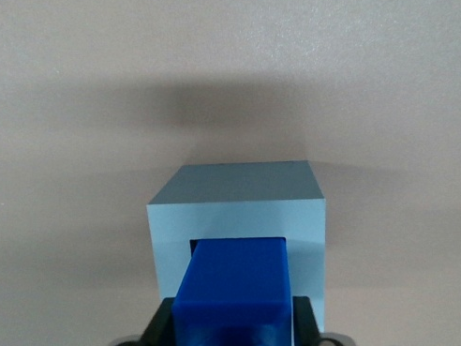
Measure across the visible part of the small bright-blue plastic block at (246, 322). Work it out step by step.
True span ≈ 4.3 cm
Edges: (174, 322), (290, 322)
Span in the image = 290 − 174 = 116 px
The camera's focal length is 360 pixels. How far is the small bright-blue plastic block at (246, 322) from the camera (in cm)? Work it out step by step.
Distance from the camera = focal length × true span / span in the image = 360 × 4.3 / 116 = 13.3 cm
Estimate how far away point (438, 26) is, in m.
0.227
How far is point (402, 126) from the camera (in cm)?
24.5
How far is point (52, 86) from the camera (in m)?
0.241
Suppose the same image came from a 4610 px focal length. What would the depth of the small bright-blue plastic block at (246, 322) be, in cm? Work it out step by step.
Distance from the camera = focal length × true span / span in the image = 4610 × 4.3 / 116 = 170.9 cm
